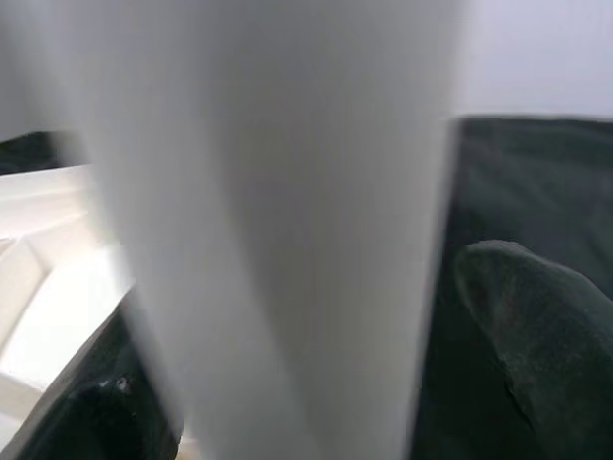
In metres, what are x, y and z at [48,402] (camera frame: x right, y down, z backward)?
(-0.039, 0.026, -0.061)

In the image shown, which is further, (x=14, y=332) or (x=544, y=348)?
(x=14, y=332)

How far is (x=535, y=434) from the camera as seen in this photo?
0.078 m

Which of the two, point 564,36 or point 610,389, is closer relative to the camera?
point 610,389

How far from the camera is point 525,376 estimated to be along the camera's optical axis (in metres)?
0.075

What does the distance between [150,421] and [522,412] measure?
76 mm

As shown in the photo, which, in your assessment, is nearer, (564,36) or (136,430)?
(136,430)

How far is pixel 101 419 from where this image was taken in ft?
0.205

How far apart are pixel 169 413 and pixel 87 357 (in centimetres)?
1.8

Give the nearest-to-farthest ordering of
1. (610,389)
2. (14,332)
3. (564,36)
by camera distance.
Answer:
(610,389)
(14,332)
(564,36)

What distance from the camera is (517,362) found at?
7.6 centimetres

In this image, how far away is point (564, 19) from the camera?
353mm

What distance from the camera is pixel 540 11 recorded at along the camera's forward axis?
13.95 inches

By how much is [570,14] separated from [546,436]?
0.406m

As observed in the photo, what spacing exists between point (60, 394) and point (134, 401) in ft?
0.035

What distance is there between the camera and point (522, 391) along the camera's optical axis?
0.079 metres

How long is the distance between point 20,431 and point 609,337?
0.091 metres

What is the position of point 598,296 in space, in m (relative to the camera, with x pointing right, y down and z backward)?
(0.057, 0.013, -0.078)

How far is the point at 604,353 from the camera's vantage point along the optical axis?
60 millimetres

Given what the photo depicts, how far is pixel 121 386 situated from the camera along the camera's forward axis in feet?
0.207

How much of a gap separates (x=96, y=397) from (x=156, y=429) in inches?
0.56

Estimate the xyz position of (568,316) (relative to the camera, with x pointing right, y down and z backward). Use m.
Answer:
(0.044, 0.014, -0.066)

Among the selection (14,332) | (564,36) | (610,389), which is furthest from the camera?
(564,36)
